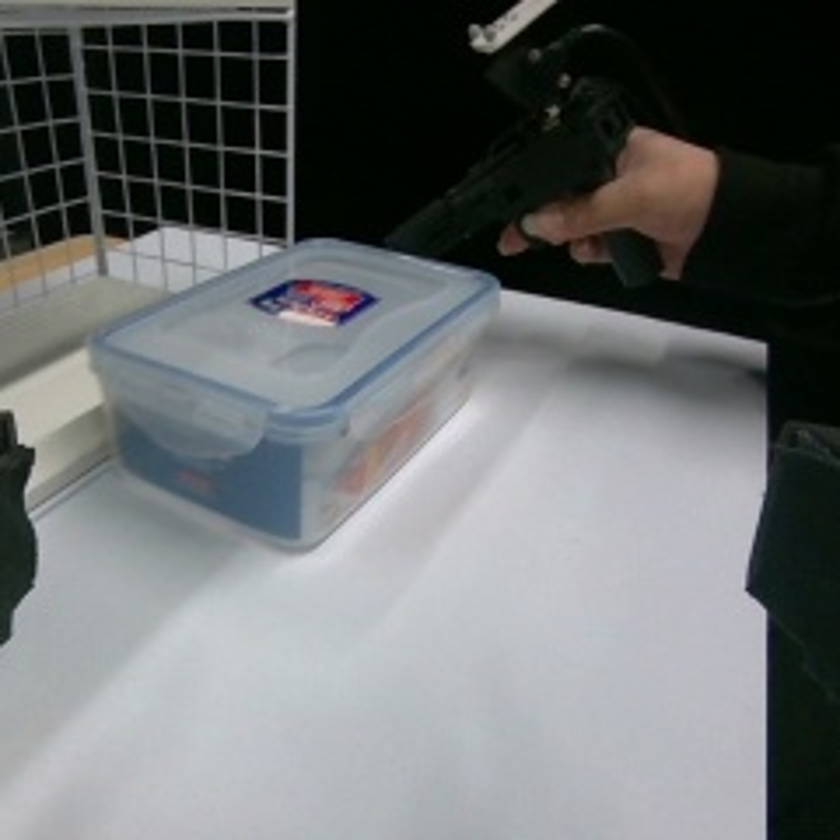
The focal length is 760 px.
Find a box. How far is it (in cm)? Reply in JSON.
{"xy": [295, 351], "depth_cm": 31.8}
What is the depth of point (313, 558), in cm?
30.7
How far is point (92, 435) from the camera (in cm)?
35.9
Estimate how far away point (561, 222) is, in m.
0.411
